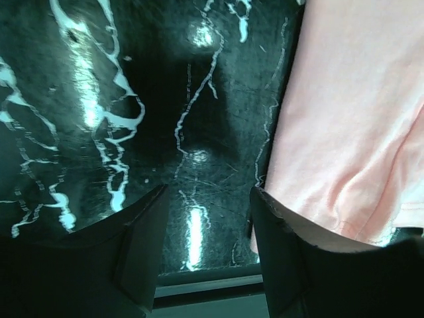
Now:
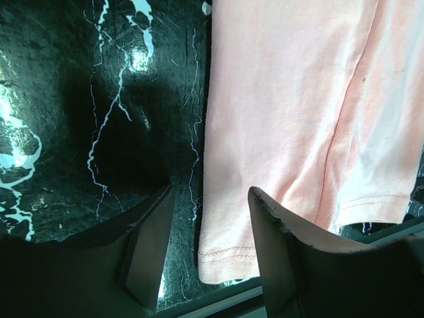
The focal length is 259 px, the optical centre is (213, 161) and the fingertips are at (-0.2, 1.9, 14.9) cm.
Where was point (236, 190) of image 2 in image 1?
[298, 173]
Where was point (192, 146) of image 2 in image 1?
[265, 127]
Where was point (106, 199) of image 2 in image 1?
[184, 163]
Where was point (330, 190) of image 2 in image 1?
[394, 188]
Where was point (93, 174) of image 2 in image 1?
[179, 141]
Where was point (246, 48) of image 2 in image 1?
[333, 39]
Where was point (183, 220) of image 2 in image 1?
[245, 193]
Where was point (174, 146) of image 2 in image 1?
[249, 125]
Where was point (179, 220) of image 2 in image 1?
[242, 192]
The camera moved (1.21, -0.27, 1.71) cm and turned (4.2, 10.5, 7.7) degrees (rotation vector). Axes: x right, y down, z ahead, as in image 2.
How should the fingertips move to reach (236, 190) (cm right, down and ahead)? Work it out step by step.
Same point in image 1: (298, 173)
Lens distortion: small, but the parallax is too slight for a reliable depth
Depth by eye ≈ 16.4 cm
Right of the camera = (x − centre x) × depth ÷ focal length = (236 − 213) × 16.4 ÷ 259 = 1.5 cm
Down from the camera = (y − centre y) × depth ÷ focal length = (190 − 161) × 16.4 ÷ 259 = 1.8 cm
From the fingertips = (right, down, depth) − fingertips = (1.5, 1.8, 16.4) − (-0.2, 1.9, 14.9) = (1.7, -0.1, 1.5) cm
Between the fingers? maybe
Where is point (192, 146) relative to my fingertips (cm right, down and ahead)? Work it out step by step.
Same point in image 1: (265, 127)
Lens distortion: small
With the camera's turn undone = (265, 127) rotated by (-4.2, -10.5, -7.7) degrees = (213, 143)
Disparity in x = 213 − 192 = 21 px
Pixels from centre = 213 − 213 = 0 px
Depth = (focal length × move right − pixels from centre × move ahead) ÷ disparity = (259 × 1.21 − 0 × 1.71) ÷ 21 = (313.39 − 0) ÷ 21 = 313.39 ÷ 21 = 14.9 cm
Right of the camera = (x − centre x) × depth ÷ focal length = (192 − 213) × 14.9 ÷ 259 = -1.2 cm
Down from the camera = (y − centre y) × depth ÷ focal length = (146 − 161) × 14.9 ÷ 259 = -0.9 cm
From the fingertips = (right, down, depth) − fingertips = (-1.2, -0.9, 14.9) − (-0.2, 1.9, 14.9) = (-1.0, -2.8, 0.0) cm
Between the fingers? no
